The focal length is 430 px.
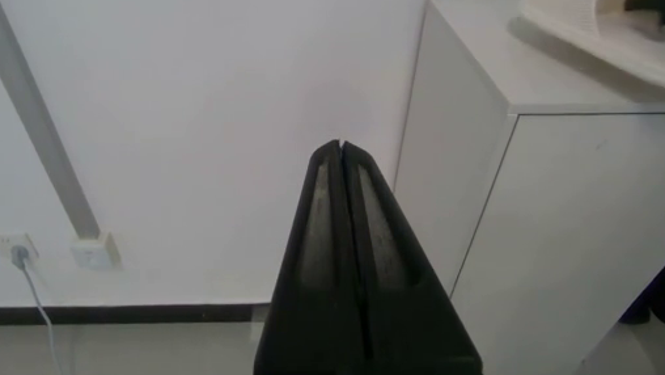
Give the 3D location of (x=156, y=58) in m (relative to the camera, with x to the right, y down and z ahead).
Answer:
(-0.238, -0.174, 0.561)

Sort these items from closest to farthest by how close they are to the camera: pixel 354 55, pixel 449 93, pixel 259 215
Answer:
pixel 449 93
pixel 354 55
pixel 259 215

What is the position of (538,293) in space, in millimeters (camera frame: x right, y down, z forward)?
(235, 120, 508)

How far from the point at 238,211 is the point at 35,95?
35.9cm

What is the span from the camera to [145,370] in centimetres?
90.6

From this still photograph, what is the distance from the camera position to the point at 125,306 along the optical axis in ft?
3.047

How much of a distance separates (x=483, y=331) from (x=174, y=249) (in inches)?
22.28

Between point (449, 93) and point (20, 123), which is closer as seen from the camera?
point (449, 93)

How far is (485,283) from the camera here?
0.479m

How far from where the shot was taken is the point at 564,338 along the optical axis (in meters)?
0.605

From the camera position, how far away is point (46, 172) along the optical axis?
64.4cm

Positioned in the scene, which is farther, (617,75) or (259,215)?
(259,215)

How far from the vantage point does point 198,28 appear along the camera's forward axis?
54.0 centimetres

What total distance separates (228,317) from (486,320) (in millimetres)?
626

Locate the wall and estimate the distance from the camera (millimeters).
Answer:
(190, 89), 597 millimeters

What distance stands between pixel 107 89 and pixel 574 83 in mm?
565

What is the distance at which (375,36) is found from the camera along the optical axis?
57.1 centimetres

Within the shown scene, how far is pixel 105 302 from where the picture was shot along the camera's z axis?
0.919 m
